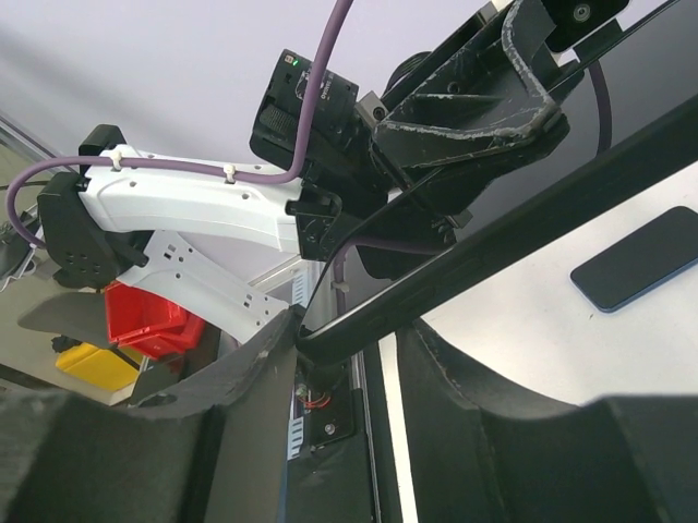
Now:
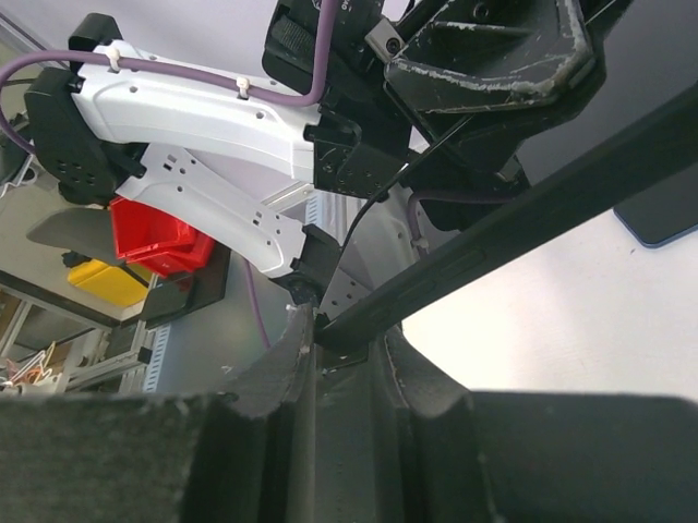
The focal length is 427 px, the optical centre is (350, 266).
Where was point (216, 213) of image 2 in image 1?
[205, 298]
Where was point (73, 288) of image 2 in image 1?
[61, 373]
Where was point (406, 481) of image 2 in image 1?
on the gripper
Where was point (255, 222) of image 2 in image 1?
[246, 304]
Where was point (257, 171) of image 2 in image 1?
[246, 254]
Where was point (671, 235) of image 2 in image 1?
[623, 300]
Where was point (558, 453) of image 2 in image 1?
on the gripper
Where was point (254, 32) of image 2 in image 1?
[241, 134]
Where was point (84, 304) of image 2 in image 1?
[71, 390]
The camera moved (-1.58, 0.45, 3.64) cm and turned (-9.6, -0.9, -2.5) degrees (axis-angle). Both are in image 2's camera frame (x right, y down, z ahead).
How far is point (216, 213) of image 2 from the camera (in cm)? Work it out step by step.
In image 1: (205, 298)
Lens distortion: small
Without the rotation = (205, 298) rotated by (9.6, 0.9, 2.5) degrees = (212, 220)
Disparity in y = 220 - 213 = 7 px, too small to triangulate
Estimated depth: about 43.2 cm
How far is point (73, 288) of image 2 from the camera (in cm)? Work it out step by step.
In image 1: (61, 373)
Lens distortion: small
Without the rotation = (61, 373) rotated by (9.6, 0.9, 2.5) degrees = (75, 287)
Disparity in x = 75 - 73 = 2 px, too small to triangulate
Estimated depth: about 247.6 cm
